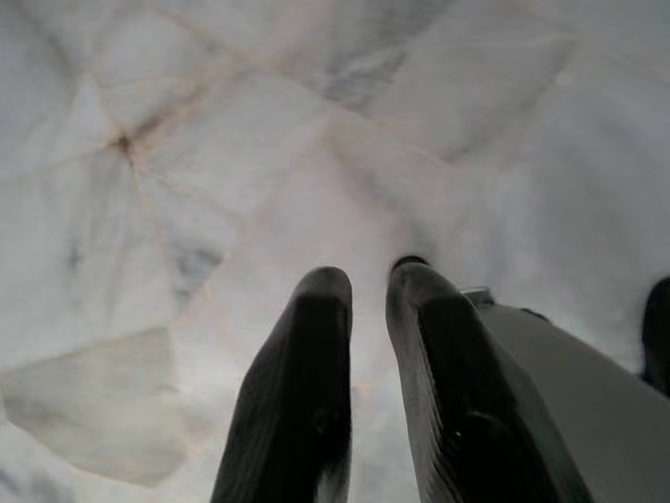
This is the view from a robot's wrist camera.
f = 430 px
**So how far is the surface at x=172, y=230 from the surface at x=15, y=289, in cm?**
34.1cm

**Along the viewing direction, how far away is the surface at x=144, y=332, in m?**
0.728m

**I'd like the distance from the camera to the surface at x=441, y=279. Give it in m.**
0.088m

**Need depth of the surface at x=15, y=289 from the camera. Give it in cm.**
77.9cm

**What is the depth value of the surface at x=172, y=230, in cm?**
71.2cm

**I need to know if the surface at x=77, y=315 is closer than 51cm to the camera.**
no

